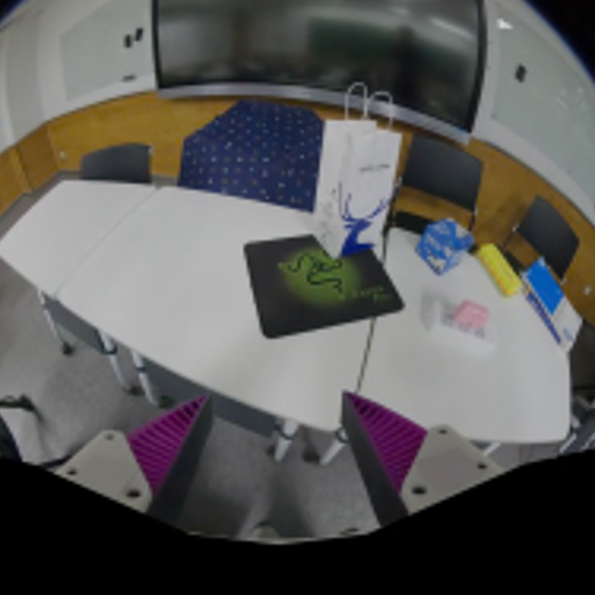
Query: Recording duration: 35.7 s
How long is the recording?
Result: 35.7 seconds
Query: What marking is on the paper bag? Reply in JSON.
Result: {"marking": "blue deer head with antlers"}
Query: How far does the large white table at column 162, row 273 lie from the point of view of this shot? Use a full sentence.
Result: The distance from the camera to the large white table at column 162, row 273 is 55 centimeters.
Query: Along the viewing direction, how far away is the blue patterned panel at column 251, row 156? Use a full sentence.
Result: The estimated depth of the blue patterned panel at column 251, row 156 from the camera is 102 centimeters.
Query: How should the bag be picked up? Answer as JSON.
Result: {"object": "bag", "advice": "lift it gently by its handles and keep it upright"}
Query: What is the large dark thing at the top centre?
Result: It is a large, wide display screen on the wall.
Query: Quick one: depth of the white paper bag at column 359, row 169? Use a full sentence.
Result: The white paper bag at column 359, row 169 has a depth from the camera of 45 centimeters.
